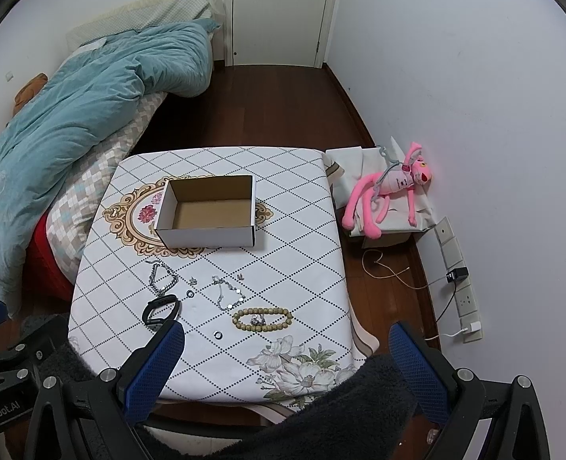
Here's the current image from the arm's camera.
**Question:** Looking at this photo, what's the depth of the spot at pixel column 349, row 140, in inches?
**Answer:** 55.5 inches.

**Question:** Compute the depth difference, the spot at pixel column 287, row 60 minus the spot at pixel column 410, row 167. Give it in inches.
**Answer:** 45.6 inches.

**Question:** From this vantage point, how far off is the spot at pixel column 144, row 121, in inches?
**Answer:** 29.2 inches.

**Question:** If I'm looking through this camera, how far away is the spot at pixel column 383, row 295, in inches?
**Answer:** 35.1 inches.

